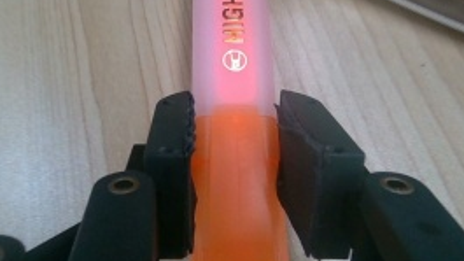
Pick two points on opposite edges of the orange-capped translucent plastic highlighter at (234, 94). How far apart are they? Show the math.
Actual size ~ 1.9 cm
Edges: (195, 94), (274, 94)
Size in pixels = 274 - 195 = 79 px
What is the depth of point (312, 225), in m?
0.072
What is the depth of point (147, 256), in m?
0.052
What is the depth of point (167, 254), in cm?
7.6
